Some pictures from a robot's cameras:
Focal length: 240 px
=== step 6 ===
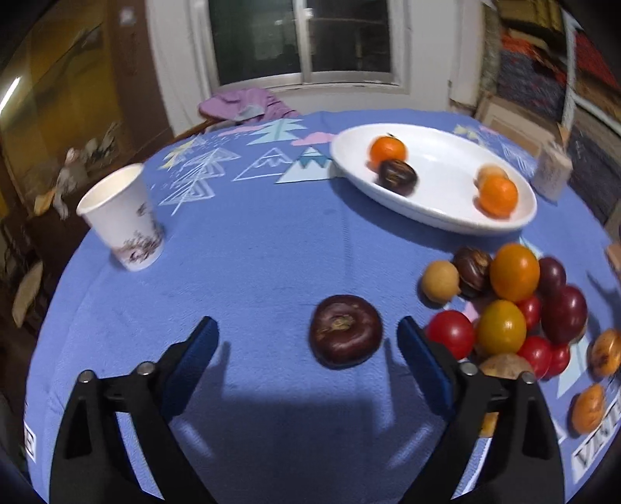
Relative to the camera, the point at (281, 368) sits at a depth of 0.127 m.
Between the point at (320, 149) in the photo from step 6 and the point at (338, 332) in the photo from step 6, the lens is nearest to the point at (338, 332) in the photo from step 6.
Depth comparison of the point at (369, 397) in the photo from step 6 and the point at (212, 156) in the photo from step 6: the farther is the point at (212, 156) in the photo from step 6.
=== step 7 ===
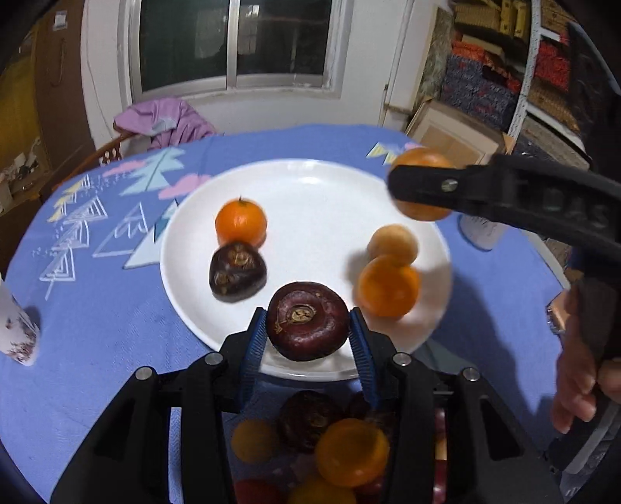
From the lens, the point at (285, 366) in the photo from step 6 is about 0.127 m away.
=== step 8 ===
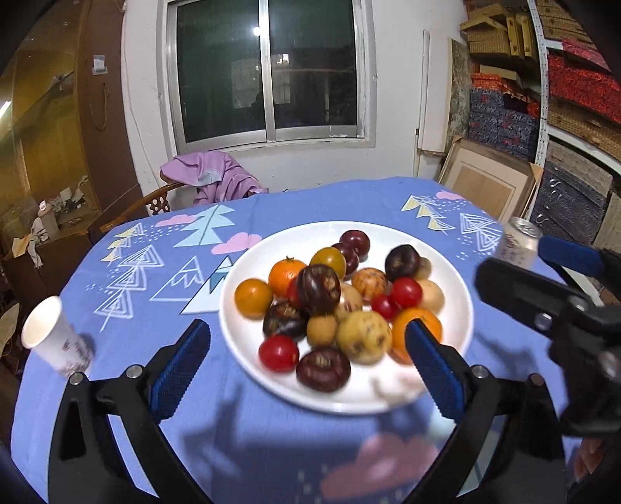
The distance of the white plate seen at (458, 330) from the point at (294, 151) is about 1.226 m.
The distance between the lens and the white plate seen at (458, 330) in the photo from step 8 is 0.181 m.
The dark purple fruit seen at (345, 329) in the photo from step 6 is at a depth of 0.119 m.
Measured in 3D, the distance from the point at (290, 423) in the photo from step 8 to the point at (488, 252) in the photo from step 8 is 0.381 m.
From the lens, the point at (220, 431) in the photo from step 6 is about 0.100 m away.
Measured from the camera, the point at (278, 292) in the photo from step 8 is 0.232 m away.
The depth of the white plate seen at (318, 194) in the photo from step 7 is 0.278 m.
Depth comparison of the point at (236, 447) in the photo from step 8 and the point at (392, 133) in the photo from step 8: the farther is the point at (392, 133) in the photo from step 8.
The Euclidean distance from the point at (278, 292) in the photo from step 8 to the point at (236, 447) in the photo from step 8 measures 0.151 m.
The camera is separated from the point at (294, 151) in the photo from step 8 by 1.210 m.
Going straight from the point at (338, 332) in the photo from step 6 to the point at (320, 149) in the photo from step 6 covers 0.282 m.
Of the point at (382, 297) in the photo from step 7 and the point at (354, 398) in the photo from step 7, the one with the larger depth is the point at (382, 297) in the photo from step 7.
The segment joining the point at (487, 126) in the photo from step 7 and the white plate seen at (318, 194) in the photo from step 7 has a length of 1.144 m.
